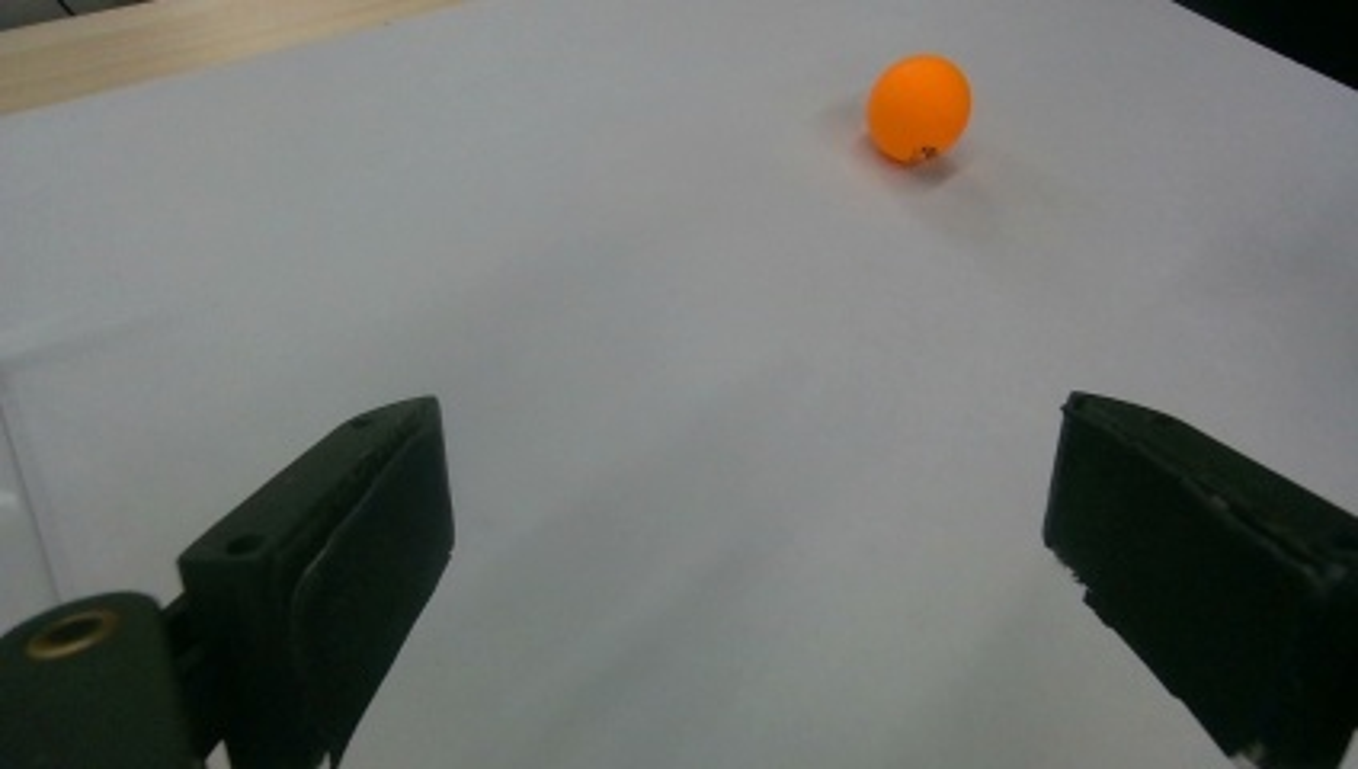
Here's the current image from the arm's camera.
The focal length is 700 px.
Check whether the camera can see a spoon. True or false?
false
